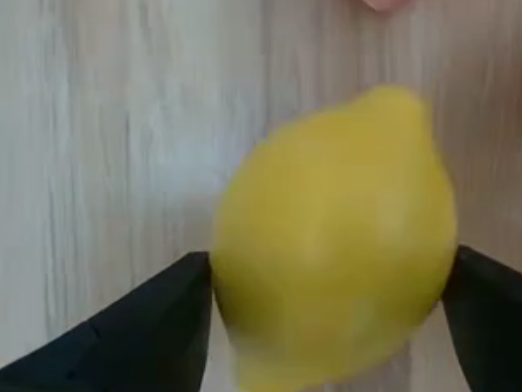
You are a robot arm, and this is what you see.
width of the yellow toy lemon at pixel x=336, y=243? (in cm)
I'd estimate 4.5 centimeters.
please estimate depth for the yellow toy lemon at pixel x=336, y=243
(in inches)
I'd say 3.5 inches.
